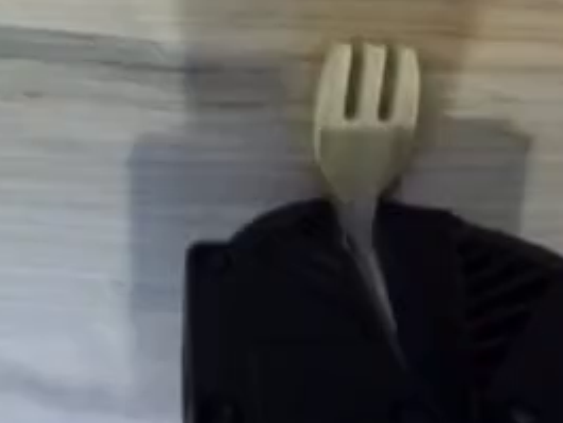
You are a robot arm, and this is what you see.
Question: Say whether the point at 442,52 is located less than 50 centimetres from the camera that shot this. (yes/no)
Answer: yes

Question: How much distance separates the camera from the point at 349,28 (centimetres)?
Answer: Approximately 19.2 centimetres.

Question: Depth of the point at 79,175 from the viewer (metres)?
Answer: The camera is 0.195 metres from the point at 79,175.

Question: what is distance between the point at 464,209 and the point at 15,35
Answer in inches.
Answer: Just about 5.0 inches.

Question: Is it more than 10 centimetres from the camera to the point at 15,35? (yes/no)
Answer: yes

